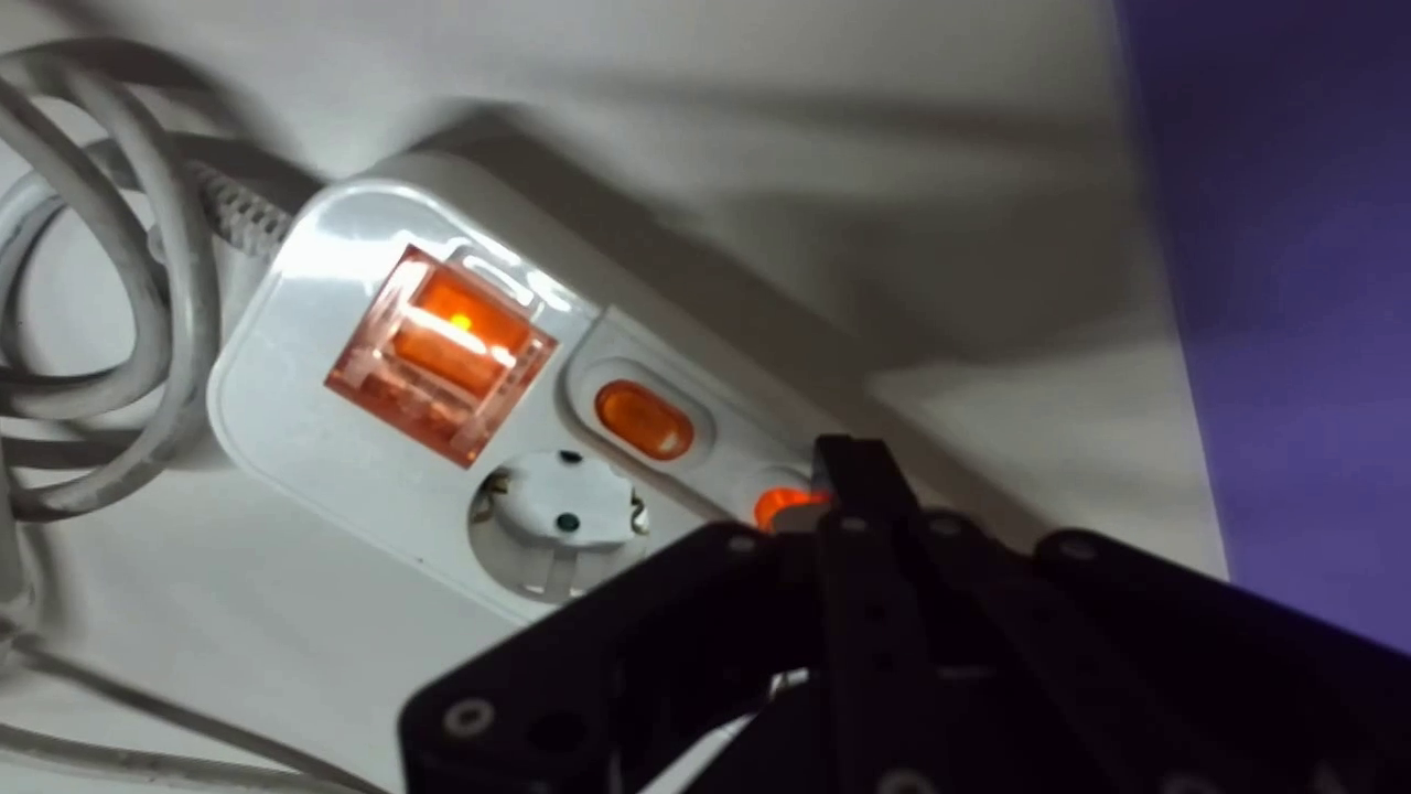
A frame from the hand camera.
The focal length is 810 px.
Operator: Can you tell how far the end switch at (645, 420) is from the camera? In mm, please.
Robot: 167 mm
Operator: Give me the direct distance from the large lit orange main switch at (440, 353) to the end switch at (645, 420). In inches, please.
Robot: 1.7 in
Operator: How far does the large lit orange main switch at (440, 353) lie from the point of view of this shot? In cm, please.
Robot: 15.9 cm
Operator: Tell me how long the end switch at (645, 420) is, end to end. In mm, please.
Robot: 22 mm
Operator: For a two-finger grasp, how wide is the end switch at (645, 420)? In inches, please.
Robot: 0.5 in
